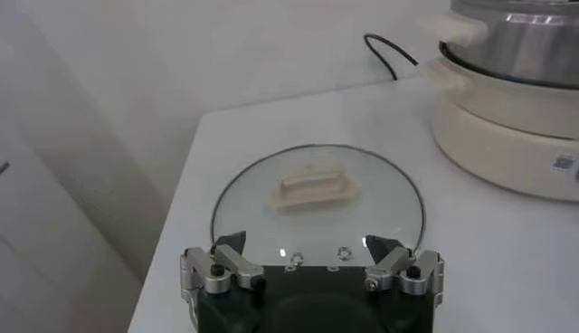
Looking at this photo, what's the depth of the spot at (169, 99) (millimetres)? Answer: 659
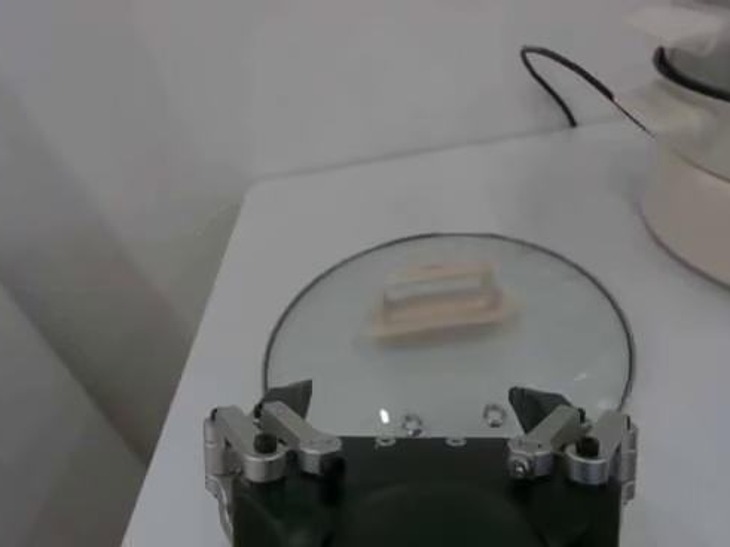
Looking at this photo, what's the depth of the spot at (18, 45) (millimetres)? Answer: 569
